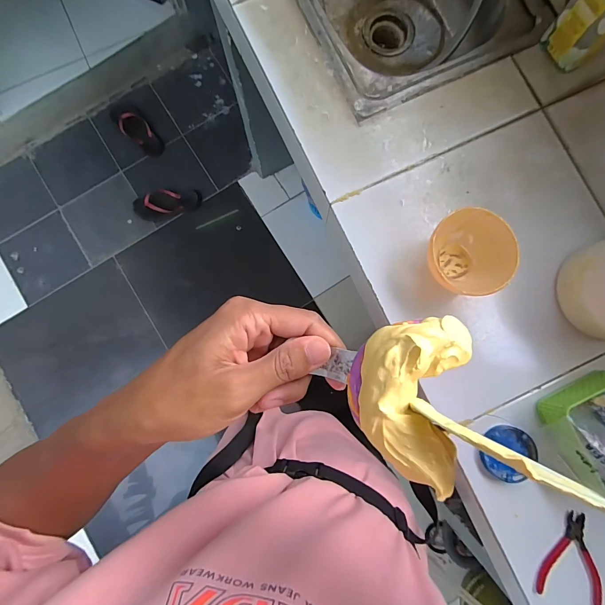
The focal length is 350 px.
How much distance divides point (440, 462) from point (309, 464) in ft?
0.888

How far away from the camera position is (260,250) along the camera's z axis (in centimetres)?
143.7

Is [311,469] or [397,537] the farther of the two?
[311,469]

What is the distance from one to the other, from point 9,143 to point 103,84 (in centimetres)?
43.9

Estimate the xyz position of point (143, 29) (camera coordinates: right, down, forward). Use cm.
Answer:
(-61.4, -105.3, 133.1)

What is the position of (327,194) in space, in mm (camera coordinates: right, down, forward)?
(41, -178, 567)

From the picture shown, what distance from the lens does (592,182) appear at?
57.4 centimetres

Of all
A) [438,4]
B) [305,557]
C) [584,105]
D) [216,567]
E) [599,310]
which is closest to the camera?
[216,567]

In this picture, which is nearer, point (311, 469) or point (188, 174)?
point (311, 469)

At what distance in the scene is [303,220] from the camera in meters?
1.383

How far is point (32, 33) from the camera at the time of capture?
136.2cm

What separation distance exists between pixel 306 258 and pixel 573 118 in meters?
0.927

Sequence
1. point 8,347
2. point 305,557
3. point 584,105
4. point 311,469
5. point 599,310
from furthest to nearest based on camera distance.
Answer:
point 8,347
point 584,105
point 599,310
point 311,469
point 305,557

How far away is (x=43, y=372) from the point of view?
4.461 feet

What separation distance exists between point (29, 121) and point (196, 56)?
721 mm

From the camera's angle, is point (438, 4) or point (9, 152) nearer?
point (438, 4)

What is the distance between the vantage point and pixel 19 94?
52.83 inches

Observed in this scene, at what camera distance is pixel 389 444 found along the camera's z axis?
152 millimetres

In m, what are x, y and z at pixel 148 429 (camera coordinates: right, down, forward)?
(-0.079, 0.065, 0.177)

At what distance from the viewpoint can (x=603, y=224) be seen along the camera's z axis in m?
0.557

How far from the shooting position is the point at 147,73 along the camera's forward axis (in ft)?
4.672

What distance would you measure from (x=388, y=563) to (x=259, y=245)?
125.3 cm

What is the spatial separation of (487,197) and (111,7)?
161.1cm
